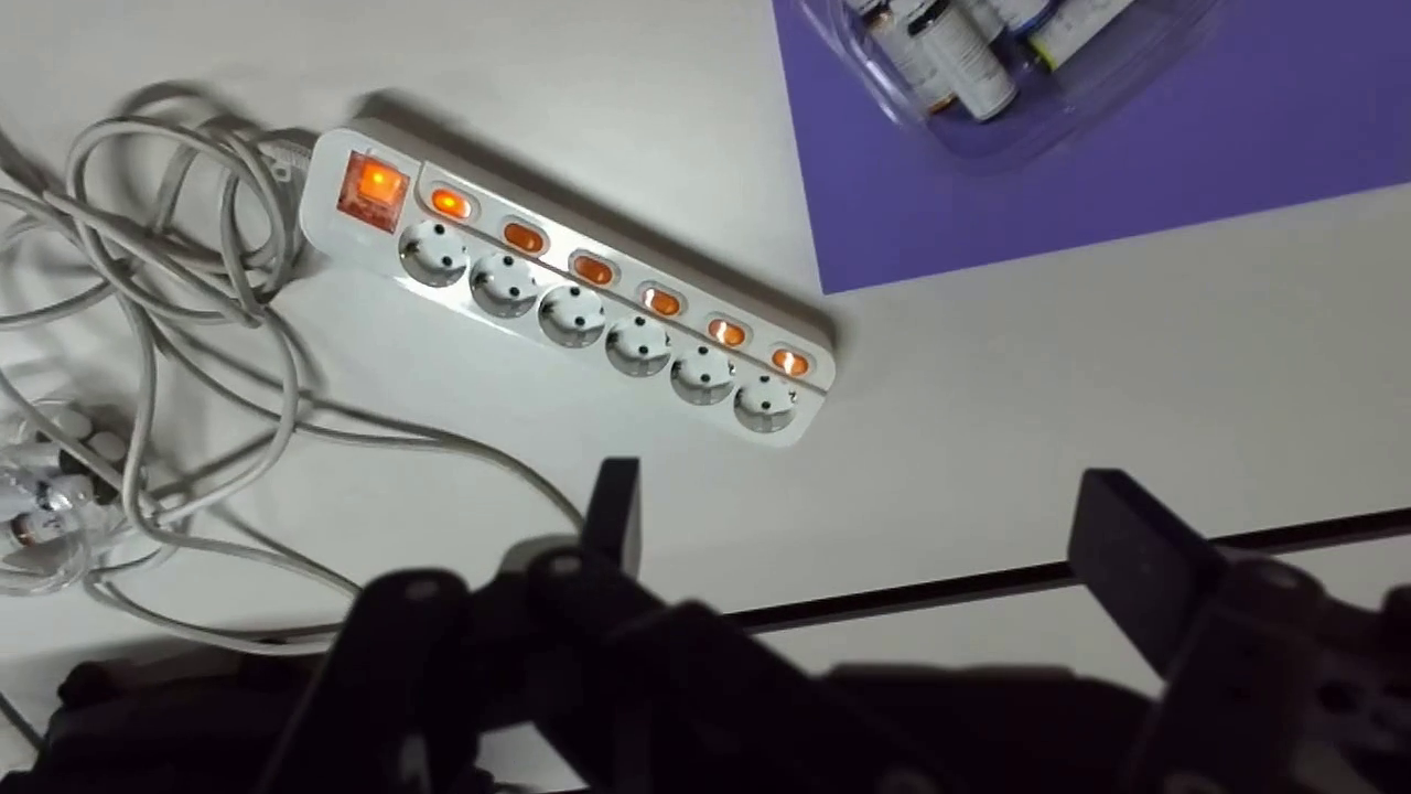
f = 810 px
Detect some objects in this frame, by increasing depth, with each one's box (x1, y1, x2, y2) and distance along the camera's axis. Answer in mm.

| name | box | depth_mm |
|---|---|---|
| small labeled vial | [908, 0, 1019, 122] | 392 |
| clear plastic container | [794, 0, 1224, 173] | 415 |
| purple sheet | [774, 0, 1411, 292] | 429 |
| white power strip | [300, 119, 836, 447] | 443 |
| white cable | [0, 117, 583, 655] | 502 |
| small labeled vial | [0, 483, 40, 521] | 511 |
| small labeled vial | [0, 442, 66, 476] | 516 |
| clear plastic container | [0, 400, 126, 596] | 525 |
| small labeled vial | [8, 511, 84, 548] | 529 |

